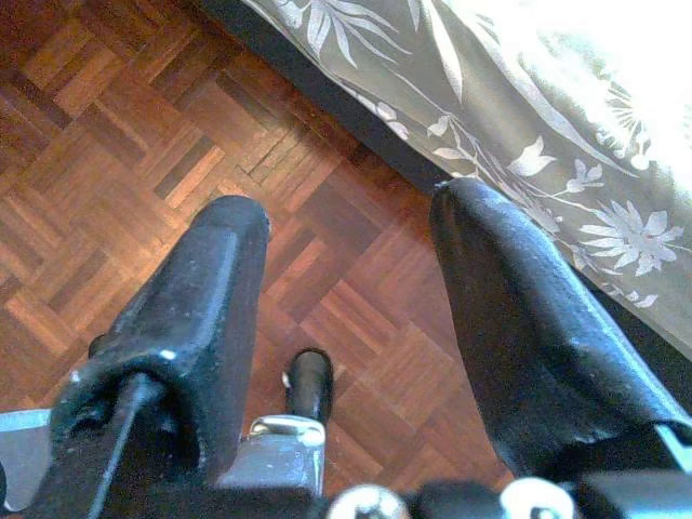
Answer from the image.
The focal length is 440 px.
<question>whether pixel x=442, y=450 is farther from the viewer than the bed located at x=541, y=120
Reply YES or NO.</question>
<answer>YES</answer>
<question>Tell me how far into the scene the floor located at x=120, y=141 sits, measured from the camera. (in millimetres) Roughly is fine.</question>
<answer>728</answer>
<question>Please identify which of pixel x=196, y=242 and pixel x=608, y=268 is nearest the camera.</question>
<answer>pixel x=196, y=242</answer>
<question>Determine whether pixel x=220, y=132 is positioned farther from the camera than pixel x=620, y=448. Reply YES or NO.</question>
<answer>YES</answer>
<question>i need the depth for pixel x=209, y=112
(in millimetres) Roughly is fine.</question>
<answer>729</answer>
